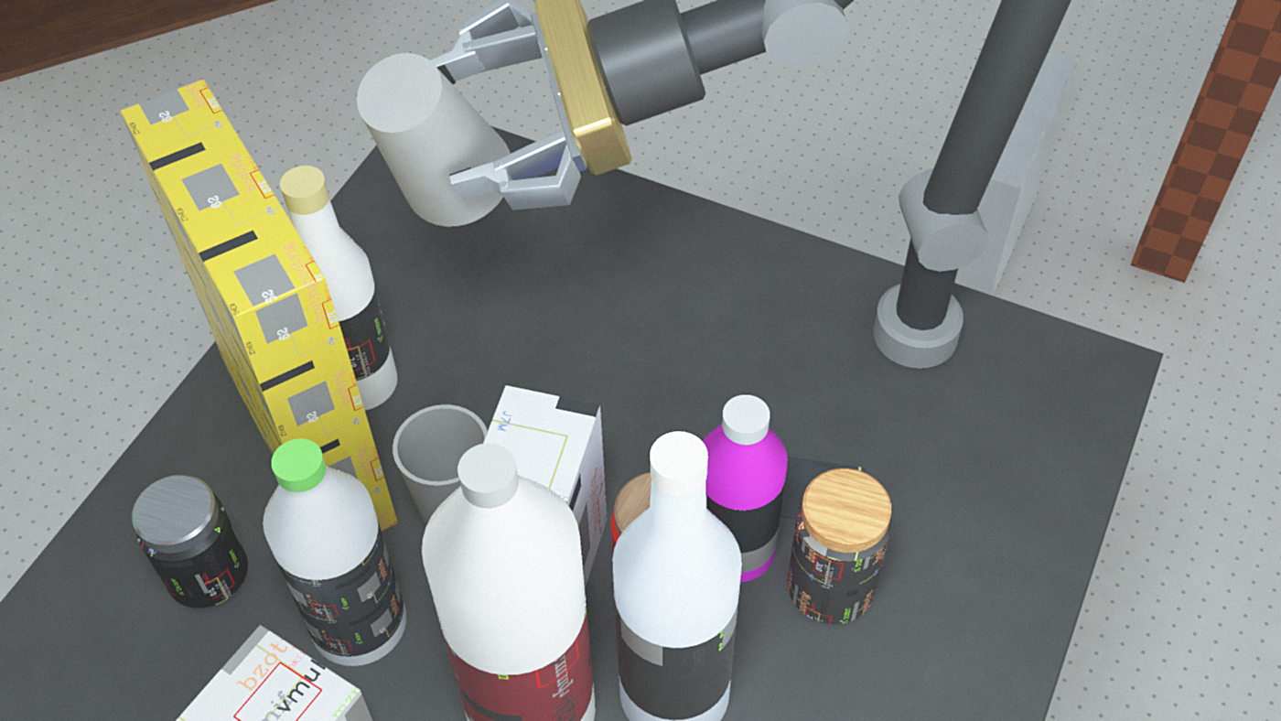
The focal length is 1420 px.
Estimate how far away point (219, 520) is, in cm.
98.2
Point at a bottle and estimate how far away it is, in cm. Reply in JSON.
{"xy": [511, 594], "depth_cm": 76.2}
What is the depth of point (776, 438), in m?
0.950
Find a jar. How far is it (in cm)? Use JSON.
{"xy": [189, 541], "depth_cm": 95.7}
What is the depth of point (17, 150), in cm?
264.0
